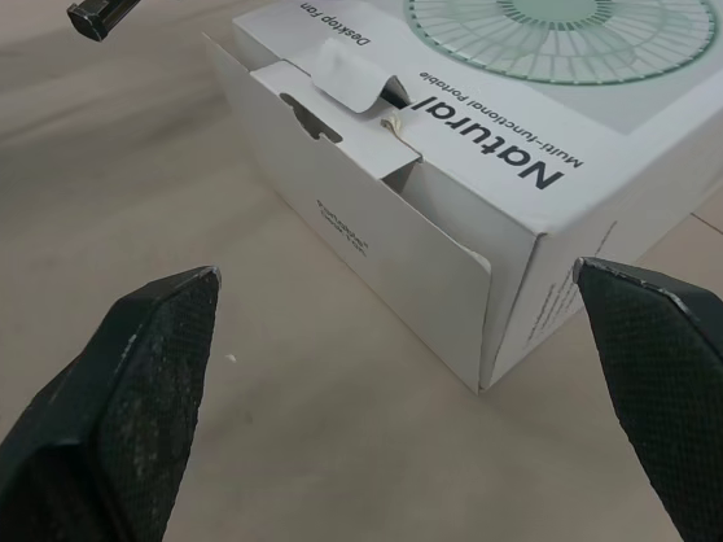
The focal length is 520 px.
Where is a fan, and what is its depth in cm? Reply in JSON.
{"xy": [551, 16], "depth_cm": 18.6}
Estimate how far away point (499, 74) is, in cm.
16.4
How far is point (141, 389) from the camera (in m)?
0.066
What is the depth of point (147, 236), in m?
0.239
